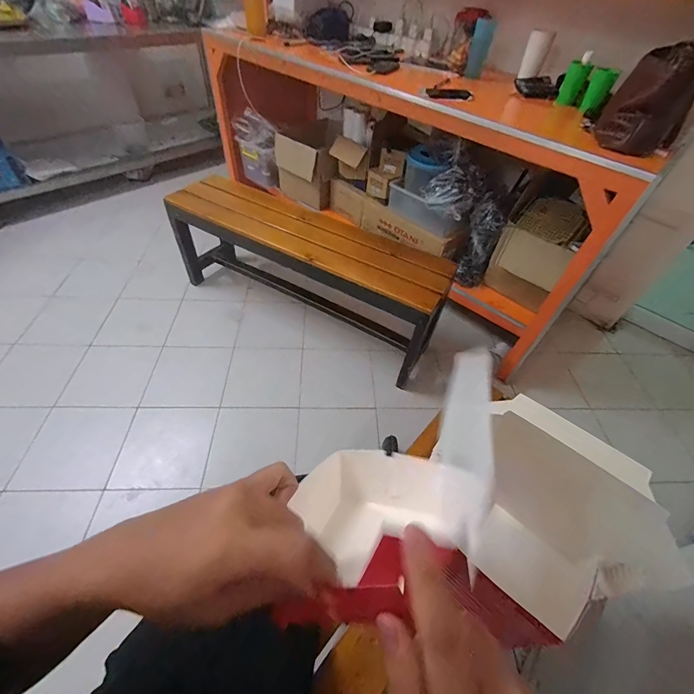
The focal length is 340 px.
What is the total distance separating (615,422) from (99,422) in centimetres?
196.8

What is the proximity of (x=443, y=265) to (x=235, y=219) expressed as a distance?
0.898 metres

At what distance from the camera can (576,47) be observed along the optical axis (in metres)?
1.206

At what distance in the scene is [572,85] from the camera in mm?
1114

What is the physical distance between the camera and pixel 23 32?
1.764 m

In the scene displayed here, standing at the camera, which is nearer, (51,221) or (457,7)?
(457,7)

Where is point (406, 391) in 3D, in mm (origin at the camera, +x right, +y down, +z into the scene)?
(235, 174, 1330)

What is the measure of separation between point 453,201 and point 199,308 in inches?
48.61

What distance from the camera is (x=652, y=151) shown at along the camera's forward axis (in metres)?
0.876

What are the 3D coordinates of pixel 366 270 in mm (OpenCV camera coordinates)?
(77, -294, 1301)

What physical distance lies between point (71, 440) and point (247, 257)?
112.0 centimetres

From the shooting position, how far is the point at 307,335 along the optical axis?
1544mm

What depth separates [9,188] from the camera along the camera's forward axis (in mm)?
1894

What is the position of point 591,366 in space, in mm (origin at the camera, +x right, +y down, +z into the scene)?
(1097, 90, 1525)

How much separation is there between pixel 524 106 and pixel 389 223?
2.160ft

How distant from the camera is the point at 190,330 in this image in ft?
5.144

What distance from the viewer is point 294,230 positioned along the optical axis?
1.489 meters

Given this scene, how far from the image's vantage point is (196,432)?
1223 millimetres

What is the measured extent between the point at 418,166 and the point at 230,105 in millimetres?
1091

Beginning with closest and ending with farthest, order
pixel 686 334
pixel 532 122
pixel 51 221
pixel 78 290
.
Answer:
pixel 532 122 < pixel 686 334 < pixel 78 290 < pixel 51 221

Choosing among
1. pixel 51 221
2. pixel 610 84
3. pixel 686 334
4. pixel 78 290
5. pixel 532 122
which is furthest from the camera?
pixel 51 221

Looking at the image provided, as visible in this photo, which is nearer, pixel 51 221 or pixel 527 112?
pixel 527 112

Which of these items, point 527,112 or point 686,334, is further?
point 686,334
